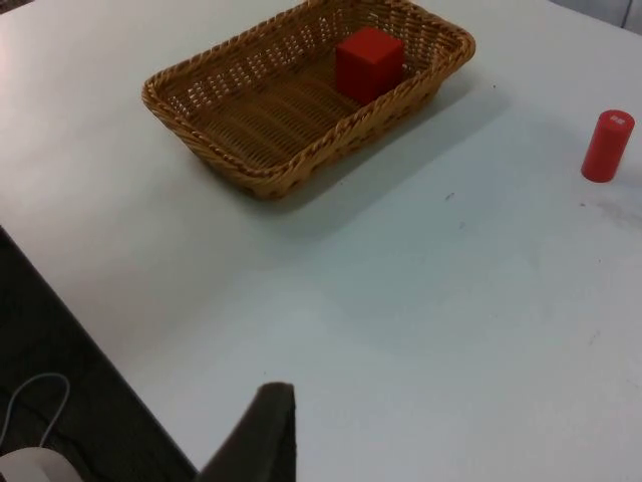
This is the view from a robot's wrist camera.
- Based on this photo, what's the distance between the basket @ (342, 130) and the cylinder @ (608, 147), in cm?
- 22.5 cm
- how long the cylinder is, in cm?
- 6.4 cm
